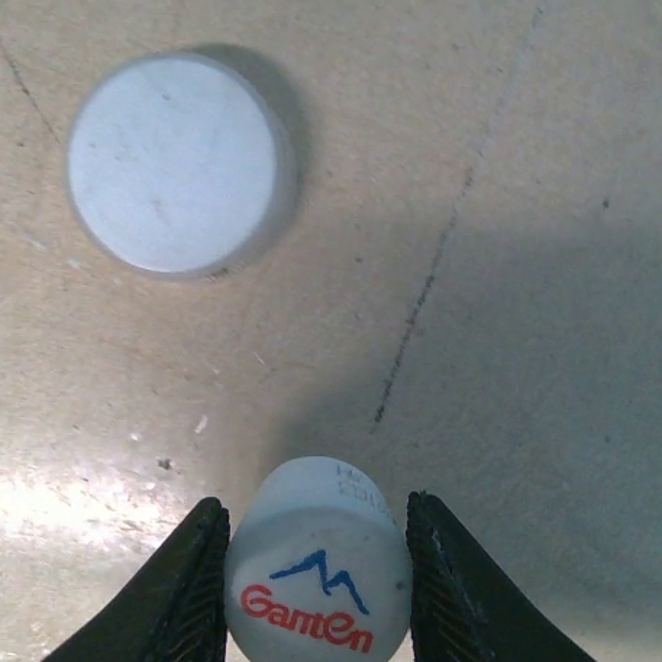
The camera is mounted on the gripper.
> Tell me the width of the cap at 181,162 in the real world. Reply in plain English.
About 3.9 centimeters, judging by the image.
